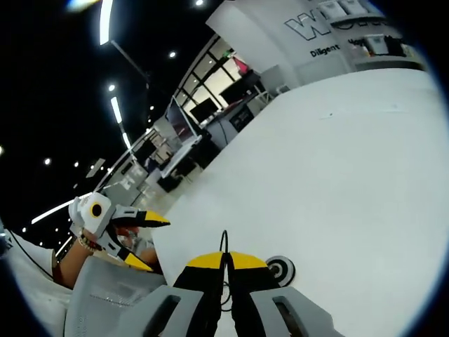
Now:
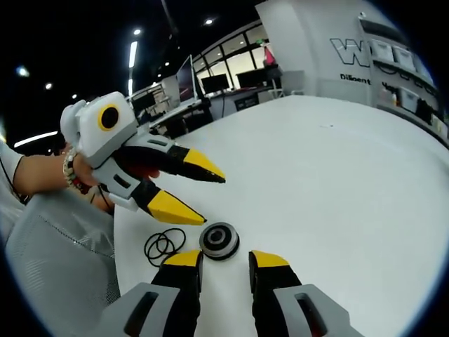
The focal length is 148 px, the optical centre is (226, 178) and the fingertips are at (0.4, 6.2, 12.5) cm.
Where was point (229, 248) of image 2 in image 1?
[287, 278]
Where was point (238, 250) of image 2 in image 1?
[294, 278]
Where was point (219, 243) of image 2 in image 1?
[279, 277]
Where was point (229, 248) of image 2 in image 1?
[288, 278]
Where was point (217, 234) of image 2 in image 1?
[275, 269]
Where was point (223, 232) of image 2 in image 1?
[280, 266]
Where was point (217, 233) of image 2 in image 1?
[275, 268]
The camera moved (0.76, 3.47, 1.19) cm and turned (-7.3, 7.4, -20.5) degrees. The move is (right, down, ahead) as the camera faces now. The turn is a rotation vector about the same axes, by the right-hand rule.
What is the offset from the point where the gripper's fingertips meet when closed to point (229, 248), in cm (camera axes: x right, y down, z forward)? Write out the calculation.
Same point in image 1: (287, 278)
Lens distortion: too large to triangulate
Depth by eye ≈ 13.5 cm
Right of the camera ≈ 0.3 cm
Down from the camera ≈ 6.8 cm
Offset = (right, down, depth) − fingertips = (0.3, 6.8, 13.5) − (0.4, 6.2, 12.5) = (-0.1, 0.6, 1.0) cm
Would closing now pinch that exact spot? maybe
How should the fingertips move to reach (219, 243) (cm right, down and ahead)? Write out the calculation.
Same point in image 1: (279, 277)
Lens distortion: too large to triangulate
Depth by eye ≈ 13.9 cm
Right of the camera ≈ -0.7 cm
Down from the camera ≈ 6.5 cm
Offset = (right, down, depth) − fingertips = (-0.7, 6.5, 13.9) − (0.4, 6.2, 12.5) = (-1.1, 0.3, 1.4) cm
Would closing now pinch that exact spot? maybe
